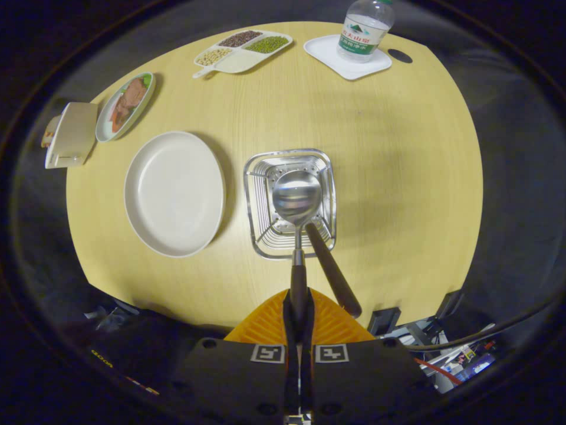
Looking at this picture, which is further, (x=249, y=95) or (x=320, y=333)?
(x=249, y=95)

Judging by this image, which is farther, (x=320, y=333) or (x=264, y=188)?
(x=264, y=188)

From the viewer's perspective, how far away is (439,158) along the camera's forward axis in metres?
0.23

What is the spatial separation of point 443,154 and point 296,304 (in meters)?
0.35

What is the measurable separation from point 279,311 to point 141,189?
13.08 inches

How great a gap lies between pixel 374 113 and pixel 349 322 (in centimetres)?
31.1

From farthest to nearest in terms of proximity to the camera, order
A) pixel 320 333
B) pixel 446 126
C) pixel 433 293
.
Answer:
pixel 433 293 > pixel 446 126 > pixel 320 333

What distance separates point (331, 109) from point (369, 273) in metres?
0.30

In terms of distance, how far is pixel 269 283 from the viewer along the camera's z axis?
0.931ft

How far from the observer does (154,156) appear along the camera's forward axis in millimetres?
270

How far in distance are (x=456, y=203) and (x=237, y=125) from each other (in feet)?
1.30

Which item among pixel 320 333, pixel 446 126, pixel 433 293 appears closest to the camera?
pixel 320 333

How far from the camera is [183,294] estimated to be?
30.7 centimetres

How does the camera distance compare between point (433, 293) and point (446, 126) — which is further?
point (433, 293)

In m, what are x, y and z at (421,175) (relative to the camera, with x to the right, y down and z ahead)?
(0.215, -0.070, 0.243)

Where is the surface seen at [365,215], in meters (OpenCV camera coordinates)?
(0.118, 0.004, 0.258)

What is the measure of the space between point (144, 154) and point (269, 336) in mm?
351

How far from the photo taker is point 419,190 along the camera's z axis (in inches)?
9.66

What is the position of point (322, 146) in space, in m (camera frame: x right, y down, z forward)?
(0.053, -0.107, 0.255)

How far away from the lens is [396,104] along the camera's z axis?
0.23 m

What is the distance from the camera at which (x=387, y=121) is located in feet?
0.78

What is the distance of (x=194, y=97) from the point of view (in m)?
0.26

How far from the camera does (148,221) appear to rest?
28.5cm
